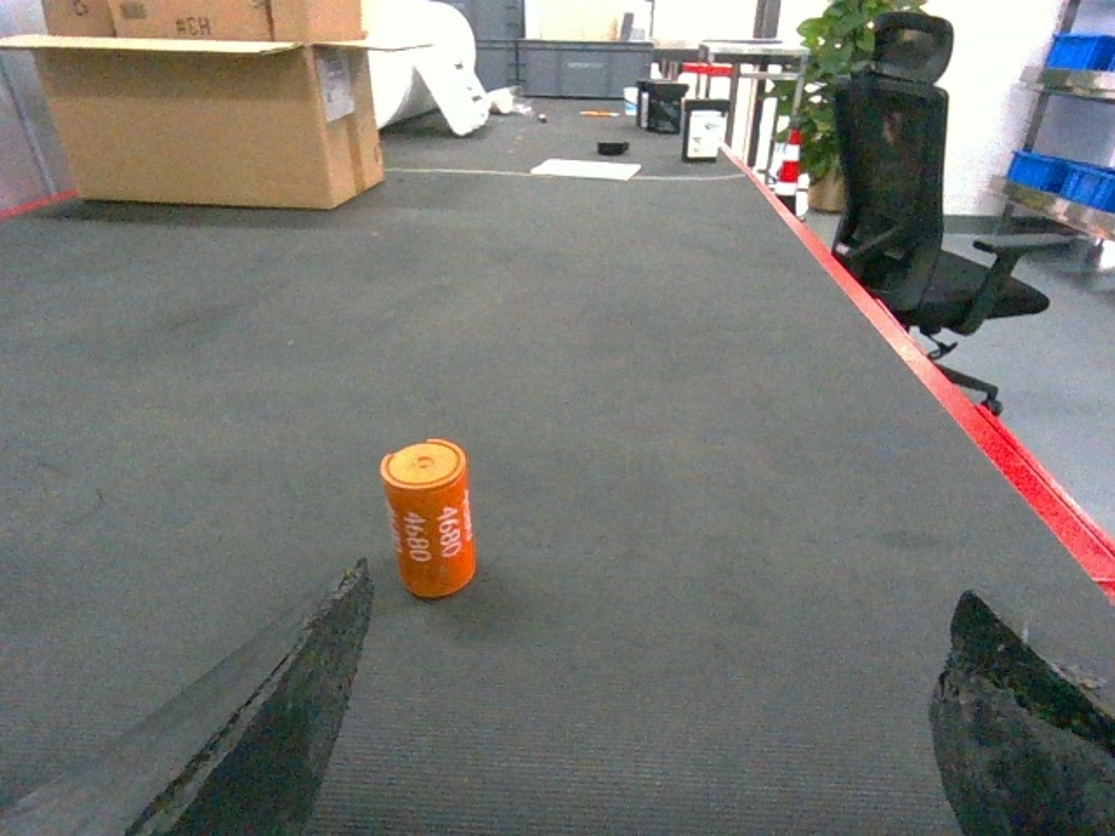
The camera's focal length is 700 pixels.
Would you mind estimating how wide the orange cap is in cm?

Roughly 4.3 cm

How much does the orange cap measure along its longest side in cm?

Roughly 8.9 cm

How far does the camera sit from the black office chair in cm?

Roughly 176.8 cm

